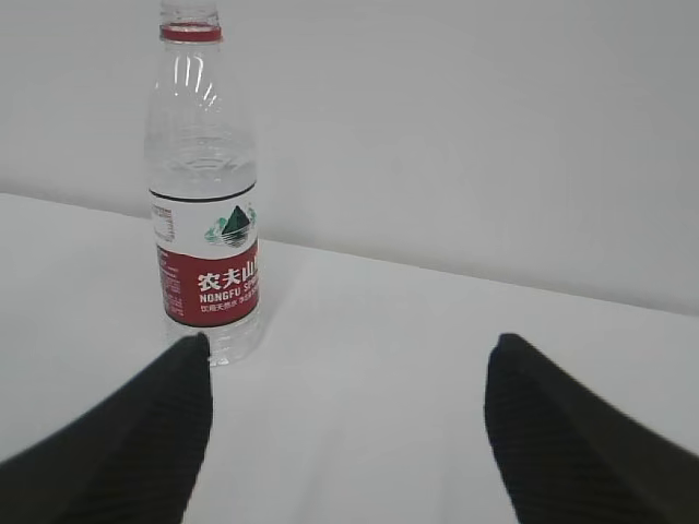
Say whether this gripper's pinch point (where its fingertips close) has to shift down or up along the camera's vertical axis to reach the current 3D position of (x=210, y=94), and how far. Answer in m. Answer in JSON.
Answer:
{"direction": "up", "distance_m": 0.107}

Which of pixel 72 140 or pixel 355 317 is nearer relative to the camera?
pixel 355 317

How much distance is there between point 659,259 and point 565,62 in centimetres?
18.3

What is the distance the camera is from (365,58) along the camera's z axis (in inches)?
16.95

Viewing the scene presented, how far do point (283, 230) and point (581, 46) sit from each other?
30.3cm

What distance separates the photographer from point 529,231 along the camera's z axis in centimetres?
46.6

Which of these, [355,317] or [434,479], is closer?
[434,479]

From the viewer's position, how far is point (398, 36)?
1.366ft

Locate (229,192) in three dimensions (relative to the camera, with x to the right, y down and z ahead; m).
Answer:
(-0.071, -0.029, 0.310)

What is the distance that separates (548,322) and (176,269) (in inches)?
11.17

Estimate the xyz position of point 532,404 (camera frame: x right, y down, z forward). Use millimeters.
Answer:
(32, 29, 96)

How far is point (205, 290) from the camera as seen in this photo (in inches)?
12.99

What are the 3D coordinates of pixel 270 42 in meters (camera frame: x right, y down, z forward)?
(-0.067, -0.165, 0.444)

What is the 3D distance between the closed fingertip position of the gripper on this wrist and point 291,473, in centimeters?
19.9

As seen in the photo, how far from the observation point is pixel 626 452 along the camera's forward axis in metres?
0.074

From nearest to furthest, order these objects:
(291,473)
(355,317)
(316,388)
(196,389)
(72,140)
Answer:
(196,389) → (291,473) → (316,388) → (355,317) → (72,140)

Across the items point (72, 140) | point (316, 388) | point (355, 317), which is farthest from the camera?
point (72, 140)

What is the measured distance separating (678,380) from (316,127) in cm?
33.7

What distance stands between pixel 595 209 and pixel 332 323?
235 millimetres

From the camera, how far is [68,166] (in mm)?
563

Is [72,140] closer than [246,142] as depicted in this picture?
No

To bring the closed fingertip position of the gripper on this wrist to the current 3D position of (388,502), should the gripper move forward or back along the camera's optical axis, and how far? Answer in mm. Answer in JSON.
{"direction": "forward", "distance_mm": 156}

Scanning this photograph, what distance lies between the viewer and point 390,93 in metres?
0.439

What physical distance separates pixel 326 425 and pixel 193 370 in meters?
0.233

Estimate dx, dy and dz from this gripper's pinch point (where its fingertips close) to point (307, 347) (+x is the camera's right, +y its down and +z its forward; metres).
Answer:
(-0.031, 0.050, 0.262)

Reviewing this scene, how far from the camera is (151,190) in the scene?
310 mm

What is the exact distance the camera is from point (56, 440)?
0.077 meters
